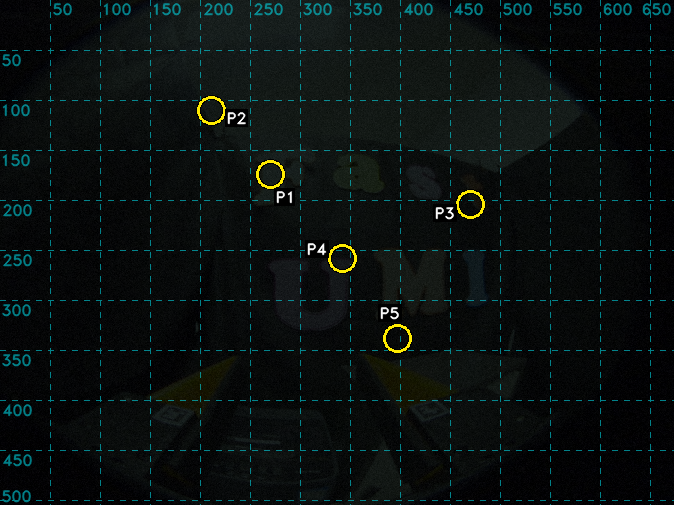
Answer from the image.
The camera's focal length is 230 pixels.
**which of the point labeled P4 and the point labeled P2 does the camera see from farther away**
the point labeled P2

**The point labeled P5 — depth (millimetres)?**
682 mm

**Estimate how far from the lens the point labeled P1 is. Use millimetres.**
773 mm

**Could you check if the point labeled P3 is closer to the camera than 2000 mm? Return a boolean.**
true

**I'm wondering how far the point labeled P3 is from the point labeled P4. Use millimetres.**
755 mm

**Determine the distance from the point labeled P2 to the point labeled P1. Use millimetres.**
1305 mm

